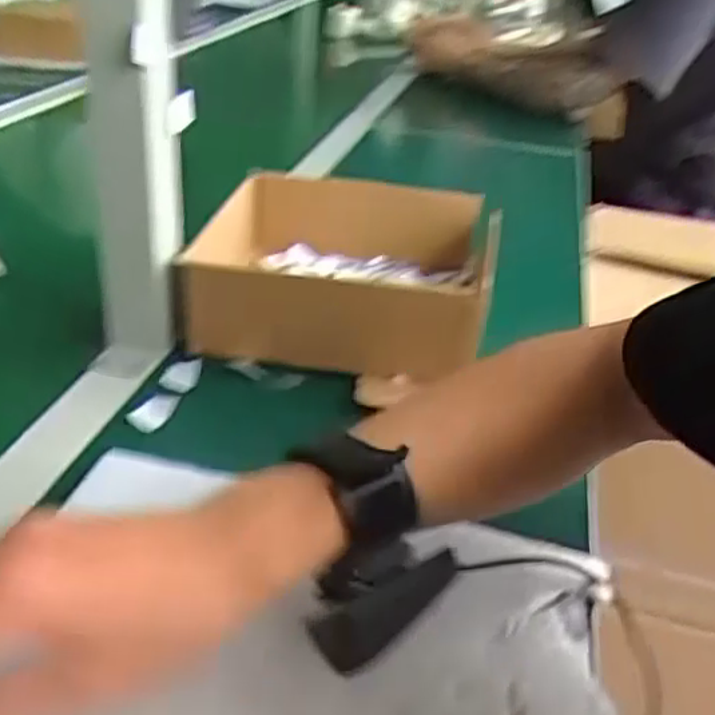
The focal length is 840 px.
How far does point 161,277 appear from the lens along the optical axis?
0.552 m

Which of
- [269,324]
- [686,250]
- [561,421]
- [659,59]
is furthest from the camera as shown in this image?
[659,59]

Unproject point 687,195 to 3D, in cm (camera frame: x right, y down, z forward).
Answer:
(52.5, -25.7, 135.1)

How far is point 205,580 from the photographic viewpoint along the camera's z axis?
11.42 inches

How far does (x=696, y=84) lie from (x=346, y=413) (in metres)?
1.022

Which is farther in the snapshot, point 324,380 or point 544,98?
point 544,98

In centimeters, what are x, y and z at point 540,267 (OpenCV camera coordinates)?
(23.4, -11.4, 107.7)

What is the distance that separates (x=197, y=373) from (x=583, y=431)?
27.2 centimetres

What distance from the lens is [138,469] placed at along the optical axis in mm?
462

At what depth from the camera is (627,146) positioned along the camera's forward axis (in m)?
1.319

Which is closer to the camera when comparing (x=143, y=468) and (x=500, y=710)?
(x=500, y=710)

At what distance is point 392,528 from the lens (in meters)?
0.343

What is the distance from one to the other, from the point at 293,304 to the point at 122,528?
0.276 meters

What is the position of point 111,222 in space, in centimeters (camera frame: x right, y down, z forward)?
(-15.6, -8.5, 52.7)

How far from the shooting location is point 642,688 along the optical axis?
0.469 m

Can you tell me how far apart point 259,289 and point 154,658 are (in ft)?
0.992

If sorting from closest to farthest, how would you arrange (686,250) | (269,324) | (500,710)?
(500,710)
(269,324)
(686,250)

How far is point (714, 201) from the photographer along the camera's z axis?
135.7 cm

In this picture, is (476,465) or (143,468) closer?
(476,465)

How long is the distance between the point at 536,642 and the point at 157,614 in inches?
7.18

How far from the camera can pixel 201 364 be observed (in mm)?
568

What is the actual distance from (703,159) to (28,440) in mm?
1200

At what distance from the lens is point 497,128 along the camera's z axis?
3.862 feet
